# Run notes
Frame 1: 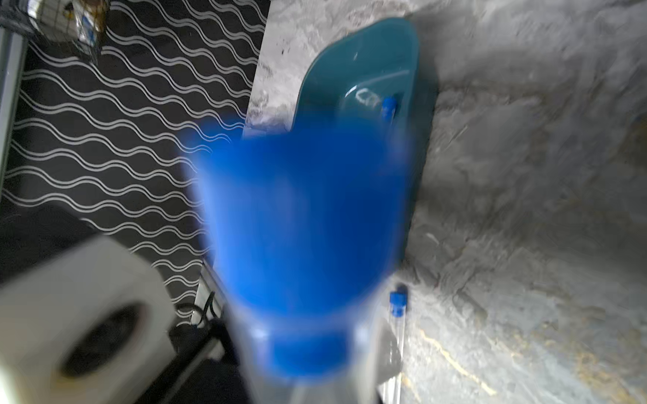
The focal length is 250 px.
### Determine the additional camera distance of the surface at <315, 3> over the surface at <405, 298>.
Around 211 millimetres.

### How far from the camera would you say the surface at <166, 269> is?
Around 624 millimetres.

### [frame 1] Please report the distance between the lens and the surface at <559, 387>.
Around 156 millimetres.

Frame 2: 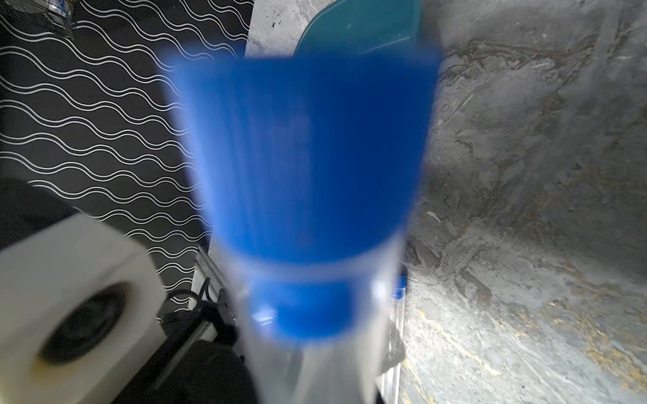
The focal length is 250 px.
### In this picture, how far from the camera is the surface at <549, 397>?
Around 155 millimetres.

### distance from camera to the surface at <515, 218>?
Around 177 millimetres.

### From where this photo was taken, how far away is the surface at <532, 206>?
Around 171 millimetres.

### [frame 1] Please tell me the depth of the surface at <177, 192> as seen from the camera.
Around 606 millimetres.

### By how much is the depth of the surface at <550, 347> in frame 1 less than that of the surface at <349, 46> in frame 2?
128 millimetres.

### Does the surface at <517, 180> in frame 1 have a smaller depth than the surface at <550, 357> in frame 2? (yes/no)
No.

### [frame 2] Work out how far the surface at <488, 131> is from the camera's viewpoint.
Around 195 millimetres.

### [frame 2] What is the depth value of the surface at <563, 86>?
Around 165 millimetres.

